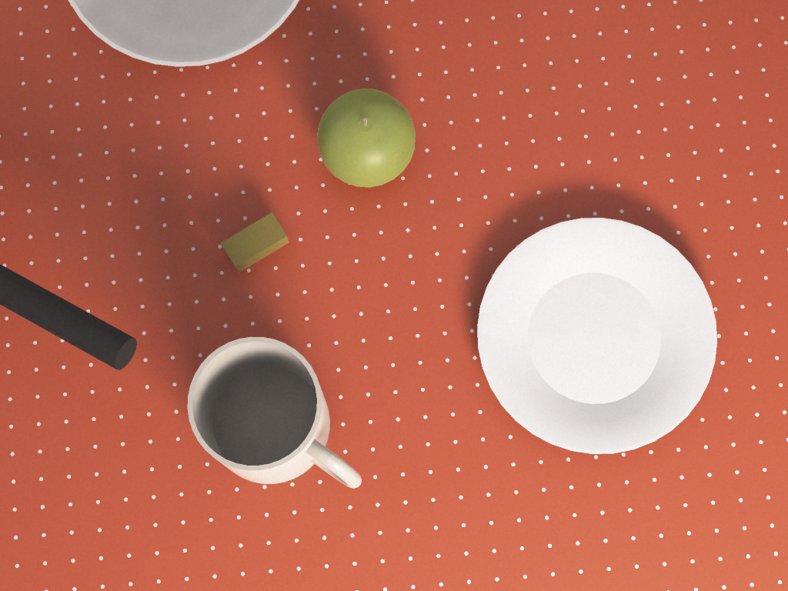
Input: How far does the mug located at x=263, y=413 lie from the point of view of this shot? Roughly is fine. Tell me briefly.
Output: The depth is 104 cm.
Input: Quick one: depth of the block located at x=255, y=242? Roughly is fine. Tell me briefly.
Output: Approximately 104 cm.
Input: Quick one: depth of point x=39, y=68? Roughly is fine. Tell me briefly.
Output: Approximately 109 cm.
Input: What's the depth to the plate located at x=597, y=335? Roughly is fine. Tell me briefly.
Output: Close to 105 cm.
